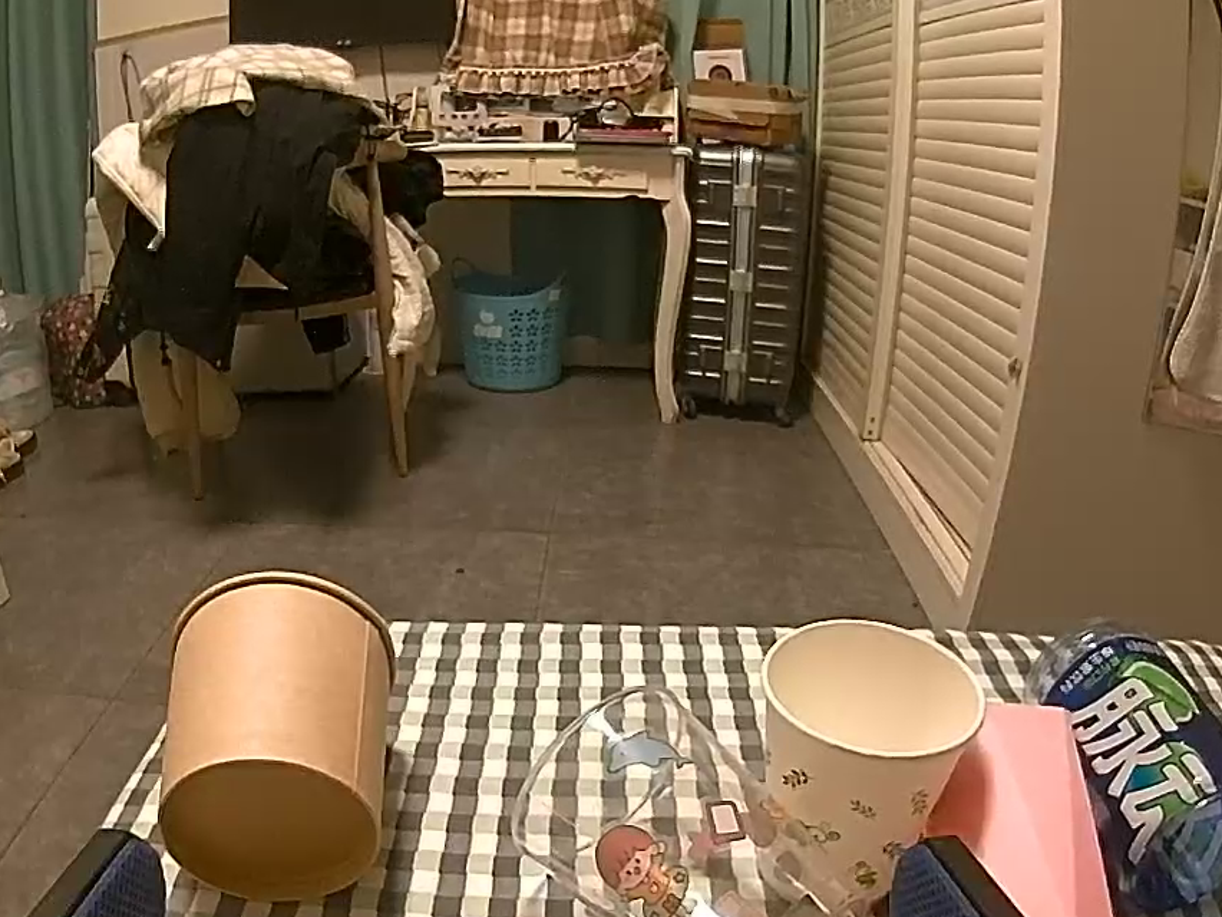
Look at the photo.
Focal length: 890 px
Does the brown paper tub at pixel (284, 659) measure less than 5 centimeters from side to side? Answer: no
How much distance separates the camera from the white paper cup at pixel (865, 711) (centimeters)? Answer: Looks like 27.4 centimeters.
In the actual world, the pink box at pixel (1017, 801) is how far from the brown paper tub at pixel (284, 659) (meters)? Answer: Roughly 0.236 meters in a straight line.
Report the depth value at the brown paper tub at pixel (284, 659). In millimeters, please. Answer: About 277 millimeters.
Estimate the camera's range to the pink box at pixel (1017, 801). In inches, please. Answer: It's roughly 9.3 inches from the lens.
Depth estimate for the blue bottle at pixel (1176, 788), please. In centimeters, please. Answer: Around 22.7 centimeters.
